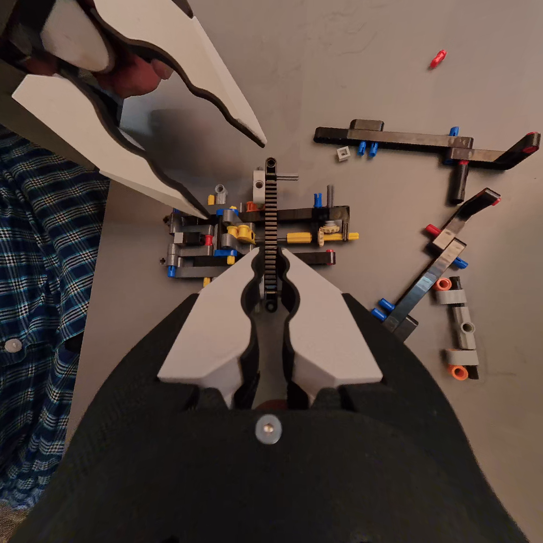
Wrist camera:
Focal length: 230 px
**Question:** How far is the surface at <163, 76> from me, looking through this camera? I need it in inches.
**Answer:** 6.4 in

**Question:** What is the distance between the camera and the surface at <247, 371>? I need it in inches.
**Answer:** 2.8 in

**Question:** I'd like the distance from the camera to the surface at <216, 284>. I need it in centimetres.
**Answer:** 9.9 cm

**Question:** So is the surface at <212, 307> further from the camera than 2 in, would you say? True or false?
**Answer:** True

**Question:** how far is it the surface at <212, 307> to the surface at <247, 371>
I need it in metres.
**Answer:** 0.028 m

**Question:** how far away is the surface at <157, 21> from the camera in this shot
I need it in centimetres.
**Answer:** 10.5 cm

